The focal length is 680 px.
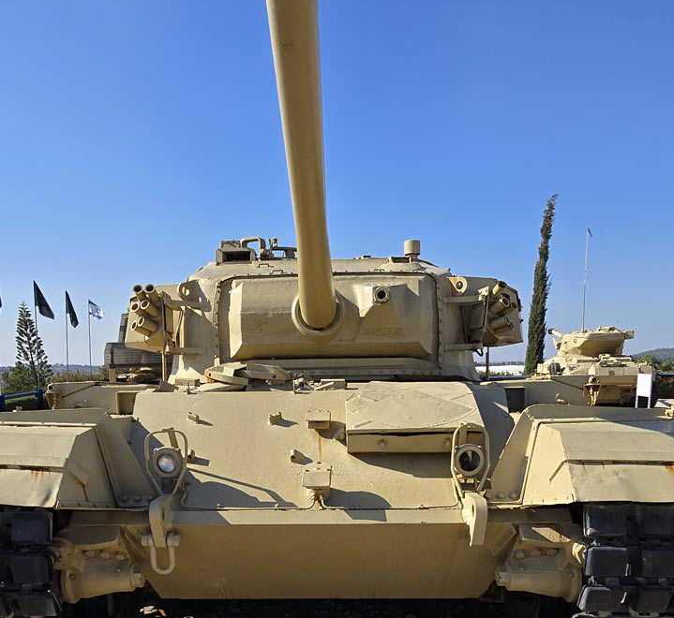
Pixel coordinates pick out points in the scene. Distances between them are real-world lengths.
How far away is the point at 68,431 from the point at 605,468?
2.88m

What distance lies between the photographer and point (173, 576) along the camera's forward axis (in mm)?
4256

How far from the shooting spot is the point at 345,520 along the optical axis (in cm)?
385

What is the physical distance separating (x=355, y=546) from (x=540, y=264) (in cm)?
3521

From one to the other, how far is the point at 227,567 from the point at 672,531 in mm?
2497

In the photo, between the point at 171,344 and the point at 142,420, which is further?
the point at 171,344

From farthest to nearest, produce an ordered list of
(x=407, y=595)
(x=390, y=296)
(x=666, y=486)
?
(x=390, y=296) → (x=407, y=595) → (x=666, y=486)

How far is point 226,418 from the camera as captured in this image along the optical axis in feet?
15.1

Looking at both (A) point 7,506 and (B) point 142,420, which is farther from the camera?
(B) point 142,420

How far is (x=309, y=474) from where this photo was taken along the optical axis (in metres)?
3.95

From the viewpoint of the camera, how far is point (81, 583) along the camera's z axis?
3844 millimetres

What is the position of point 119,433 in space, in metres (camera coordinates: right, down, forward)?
(-1.32, 0.75, 4.06)

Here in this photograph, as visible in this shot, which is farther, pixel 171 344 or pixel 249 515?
pixel 171 344

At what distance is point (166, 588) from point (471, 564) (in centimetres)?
194

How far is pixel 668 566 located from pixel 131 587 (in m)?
2.89

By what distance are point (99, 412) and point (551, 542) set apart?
2.77 meters

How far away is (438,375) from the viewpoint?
5.90 m

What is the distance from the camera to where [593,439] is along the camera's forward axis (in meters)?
3.71

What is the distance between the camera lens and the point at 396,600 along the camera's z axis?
19.6 feet

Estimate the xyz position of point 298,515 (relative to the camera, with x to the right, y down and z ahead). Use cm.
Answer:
(-22, 117, 387)

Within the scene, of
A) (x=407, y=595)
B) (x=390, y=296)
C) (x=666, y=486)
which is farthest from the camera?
(x=390, y=296)

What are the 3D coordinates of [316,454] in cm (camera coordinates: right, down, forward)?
(-13, 93, 434)

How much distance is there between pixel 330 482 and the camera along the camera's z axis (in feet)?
13.2
